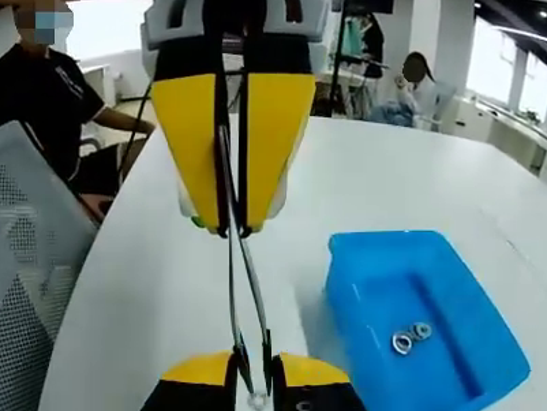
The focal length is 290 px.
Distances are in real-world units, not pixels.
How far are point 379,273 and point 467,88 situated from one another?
485.0 centimetres

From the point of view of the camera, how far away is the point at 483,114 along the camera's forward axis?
2369 millimetres

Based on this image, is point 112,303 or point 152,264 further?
point 152,264

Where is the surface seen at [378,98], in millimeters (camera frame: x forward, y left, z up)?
(2257, -910, 925)

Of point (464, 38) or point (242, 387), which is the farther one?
point (464, 38)

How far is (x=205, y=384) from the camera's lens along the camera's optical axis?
76 millimetres

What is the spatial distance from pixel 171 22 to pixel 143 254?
0.746ft

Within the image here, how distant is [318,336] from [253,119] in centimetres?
18.3

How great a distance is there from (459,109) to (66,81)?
12.415ft

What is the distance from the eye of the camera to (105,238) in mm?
276

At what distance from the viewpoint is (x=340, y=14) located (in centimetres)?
166.9

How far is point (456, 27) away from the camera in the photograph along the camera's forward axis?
2948 millimetres

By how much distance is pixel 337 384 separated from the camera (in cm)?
7.6

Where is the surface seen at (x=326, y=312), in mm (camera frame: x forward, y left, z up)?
(227, -45, -88)

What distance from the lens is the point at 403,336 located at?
0.199m

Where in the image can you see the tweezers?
(239, 287)

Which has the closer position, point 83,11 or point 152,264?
point 152,264

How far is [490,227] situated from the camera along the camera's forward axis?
36.9 centimetres
